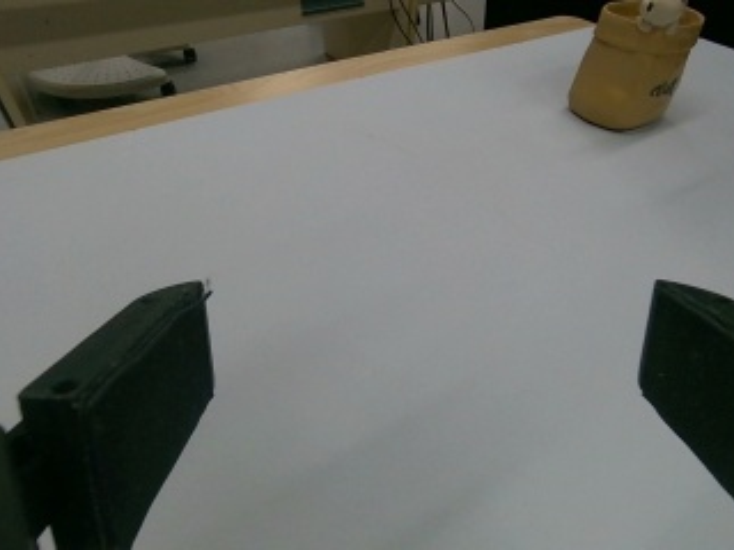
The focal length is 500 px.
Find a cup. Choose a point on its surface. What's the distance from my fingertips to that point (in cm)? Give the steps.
Where the fingertips would meet: at (416, 308), depth ≈ 11.4 cm
Cup: at (631, 63), depth ≈ 35.9 cm
Ahead = object depth - fingertip depth = 35.9 - 11.4 = 24.5 cm
Right of the fingertips ≈ 17.7 cm
Down from the fingertips ≈ -16.2 cm
Straight-line distance = sqrt(ahead^2 + right^2 + down^2) = sqrt(24.5^2 + 17.7^2 + (-16.2)^2) = 34.3 cm
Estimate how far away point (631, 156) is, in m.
0.364
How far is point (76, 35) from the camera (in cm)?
120.8
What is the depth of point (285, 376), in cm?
21.8
